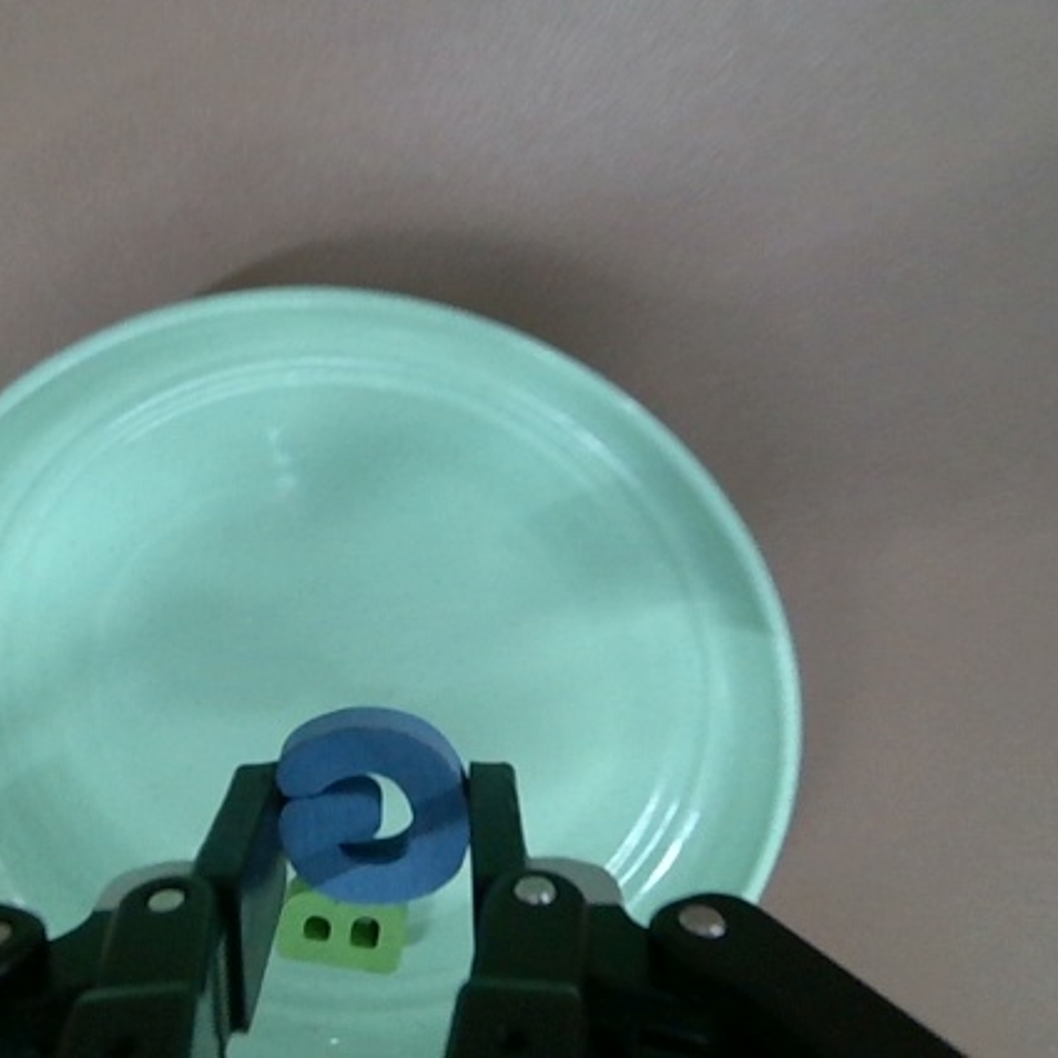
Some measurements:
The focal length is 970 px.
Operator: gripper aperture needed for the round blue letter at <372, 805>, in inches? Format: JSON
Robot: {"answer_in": 1.1}
